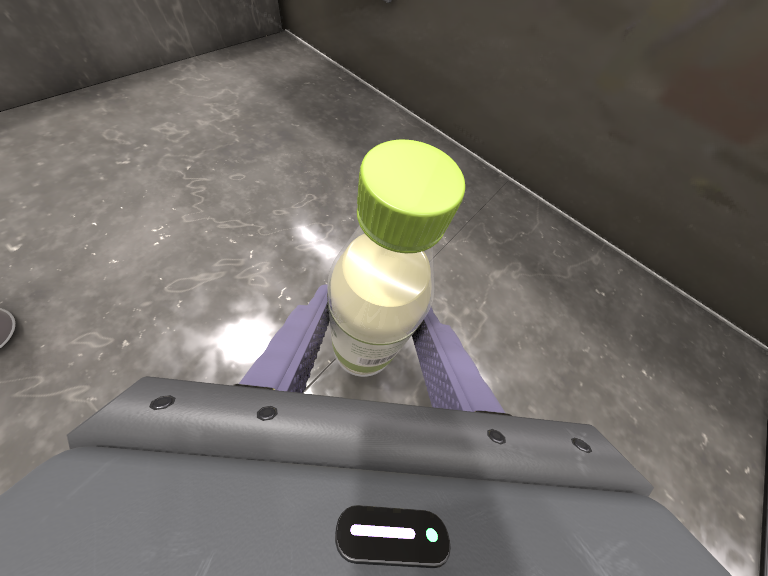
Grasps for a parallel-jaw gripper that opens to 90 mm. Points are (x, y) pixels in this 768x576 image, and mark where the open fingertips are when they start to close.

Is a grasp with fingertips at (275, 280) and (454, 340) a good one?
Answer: No

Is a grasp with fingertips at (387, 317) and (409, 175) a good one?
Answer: Yes

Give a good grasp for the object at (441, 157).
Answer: [[329, 215], [461, 254]]

